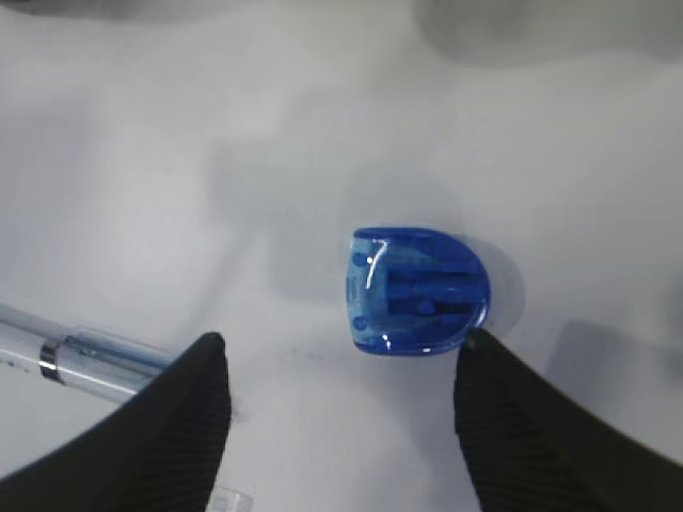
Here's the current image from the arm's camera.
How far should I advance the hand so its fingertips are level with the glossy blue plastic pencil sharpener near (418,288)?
About 0.030m.
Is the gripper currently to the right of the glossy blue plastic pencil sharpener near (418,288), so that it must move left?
No.
